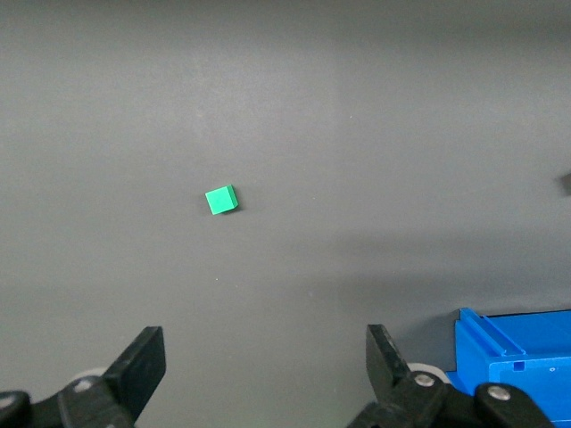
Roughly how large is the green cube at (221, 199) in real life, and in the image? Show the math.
Actual size ~ 4.1 cm
Edge pixels: (209, 203), (234, 196)
Size in pixels = sqrt((234 - 209)**2 + (203 - 196)**2) = 26 px
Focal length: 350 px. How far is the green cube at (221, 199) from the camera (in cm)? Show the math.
Depth = focal length * actual size / size in pixels = 350 * 4.1 / 26 = 55.2 cm
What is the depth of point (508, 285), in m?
0.559
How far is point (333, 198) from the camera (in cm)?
54.8
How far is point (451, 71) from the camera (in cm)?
50.5
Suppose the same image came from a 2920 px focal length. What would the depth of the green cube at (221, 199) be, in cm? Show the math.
Depth = focal length * actual size / size in pixels = 2920 * 4.1 / 26 = 460.5 cm
